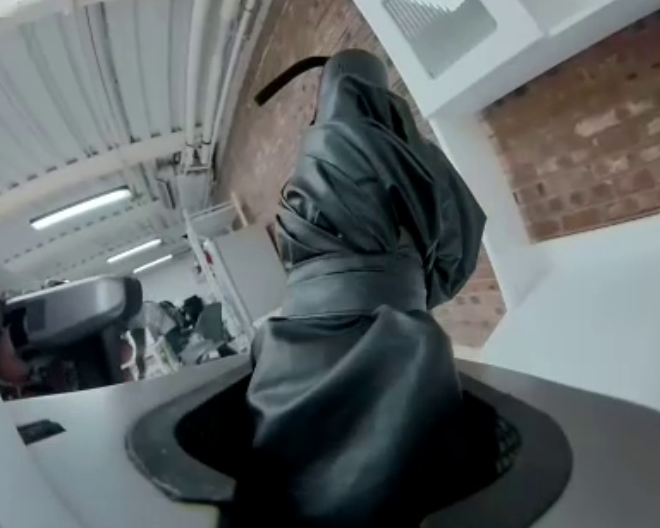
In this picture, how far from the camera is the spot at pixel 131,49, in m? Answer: Approximately 1.176 meters.
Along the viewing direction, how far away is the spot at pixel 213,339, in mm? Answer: Approximately 2240 millimeters.
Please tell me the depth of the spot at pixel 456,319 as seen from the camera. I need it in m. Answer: Approximately 1.101 meters.
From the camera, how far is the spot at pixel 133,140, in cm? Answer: Approximately 215.3 centimeters.
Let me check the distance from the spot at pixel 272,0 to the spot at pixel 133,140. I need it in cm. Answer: Approximately 206.2 centimeters.
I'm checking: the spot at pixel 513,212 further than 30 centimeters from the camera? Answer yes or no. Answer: Yes.
